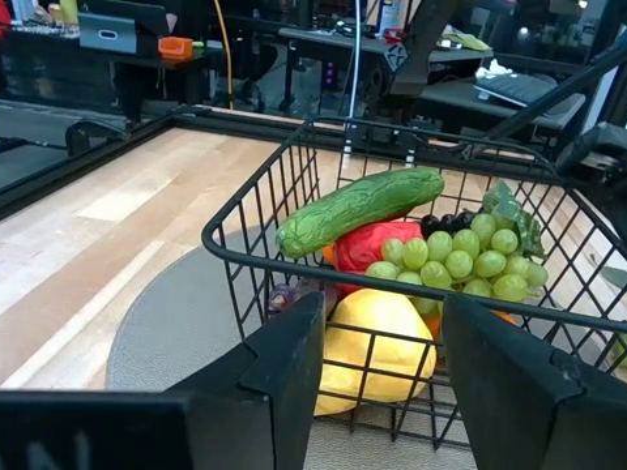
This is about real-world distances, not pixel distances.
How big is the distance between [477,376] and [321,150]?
2.459 ft

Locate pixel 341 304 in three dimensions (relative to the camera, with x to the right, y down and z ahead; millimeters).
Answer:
(19, 45, 272)

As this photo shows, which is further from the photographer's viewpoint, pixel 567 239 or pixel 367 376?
pixel 567 239

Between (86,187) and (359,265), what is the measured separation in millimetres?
400

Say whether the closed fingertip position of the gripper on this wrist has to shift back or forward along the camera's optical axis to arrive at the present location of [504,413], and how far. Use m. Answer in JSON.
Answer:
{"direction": "back", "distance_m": 0.039}

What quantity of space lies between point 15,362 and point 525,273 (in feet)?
1.145

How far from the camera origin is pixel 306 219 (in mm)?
309

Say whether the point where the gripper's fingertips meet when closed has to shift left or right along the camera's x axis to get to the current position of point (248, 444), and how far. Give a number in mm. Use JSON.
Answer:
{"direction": "left", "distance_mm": 27}

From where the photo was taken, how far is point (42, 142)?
2920 millimetres

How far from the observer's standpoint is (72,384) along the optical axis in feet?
0.936

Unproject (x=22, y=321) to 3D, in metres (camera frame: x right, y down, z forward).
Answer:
(-0.217, 0.065, 0.331)

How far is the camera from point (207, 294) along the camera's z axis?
0.386 metres

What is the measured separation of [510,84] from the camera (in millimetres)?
1010

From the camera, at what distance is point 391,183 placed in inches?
12.92

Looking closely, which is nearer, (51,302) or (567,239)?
(51,302)

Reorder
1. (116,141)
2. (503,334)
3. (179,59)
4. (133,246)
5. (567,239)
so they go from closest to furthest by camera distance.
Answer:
(503,334)
(133,246)
(567,239)
(116,141)
(179,59)

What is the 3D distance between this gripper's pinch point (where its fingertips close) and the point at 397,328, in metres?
0.149

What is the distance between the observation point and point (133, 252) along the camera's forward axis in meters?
0.437

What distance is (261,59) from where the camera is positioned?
297.9 cm

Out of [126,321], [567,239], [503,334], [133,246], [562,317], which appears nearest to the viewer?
[503,334]

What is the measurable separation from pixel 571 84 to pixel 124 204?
2.225 ft

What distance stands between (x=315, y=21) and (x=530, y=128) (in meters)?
0.754

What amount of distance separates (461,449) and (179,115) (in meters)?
0.758

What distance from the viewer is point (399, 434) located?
10.64 inches

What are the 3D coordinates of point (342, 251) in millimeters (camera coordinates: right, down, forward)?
(24, 13, 341)

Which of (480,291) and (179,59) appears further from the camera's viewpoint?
(179,59)

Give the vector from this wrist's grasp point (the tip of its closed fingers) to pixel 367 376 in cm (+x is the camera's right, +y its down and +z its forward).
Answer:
(1.3, 6.4, 13.9)
